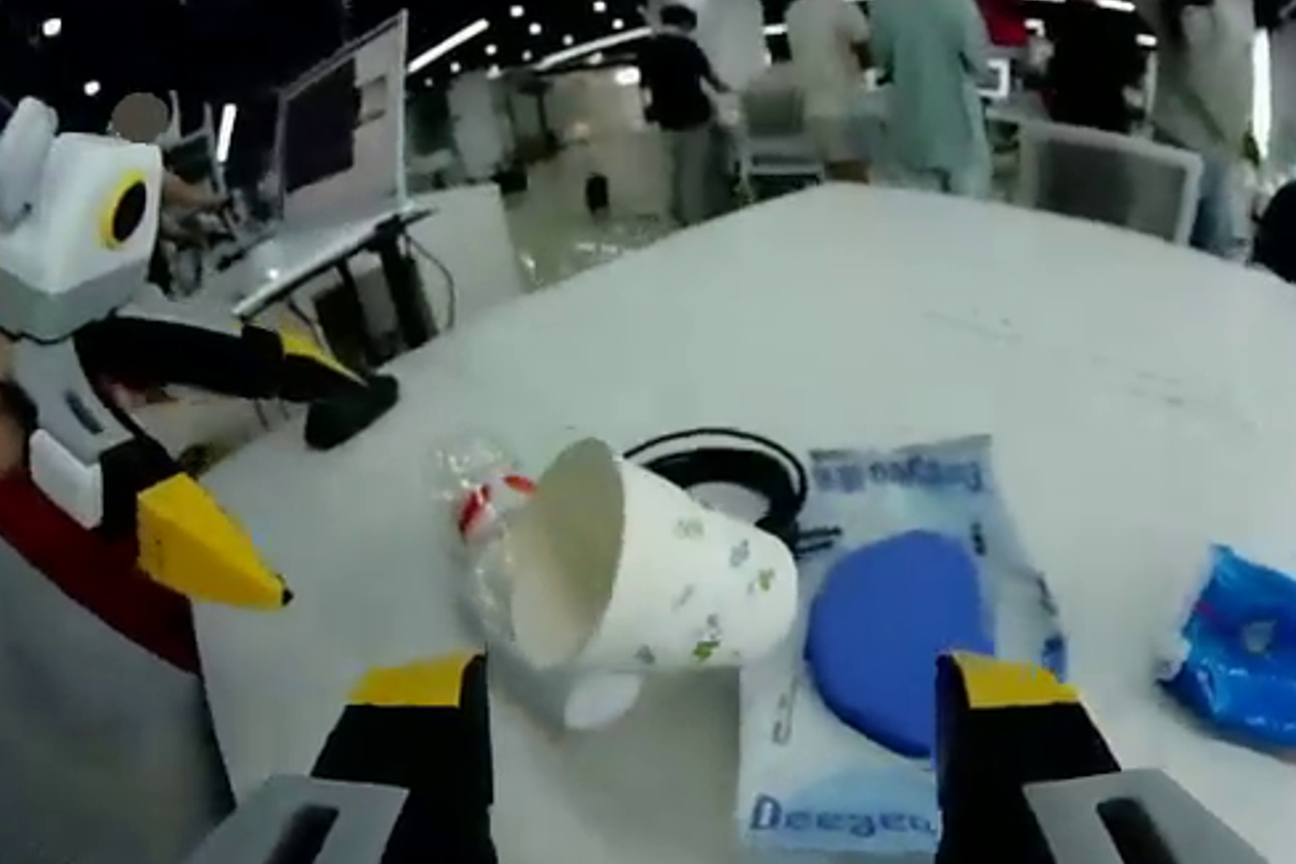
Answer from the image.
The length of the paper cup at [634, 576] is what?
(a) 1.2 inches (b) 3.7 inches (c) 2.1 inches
(b) 3.7 inches
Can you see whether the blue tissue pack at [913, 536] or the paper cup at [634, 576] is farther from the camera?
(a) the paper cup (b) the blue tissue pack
(b) the blue tissue pack
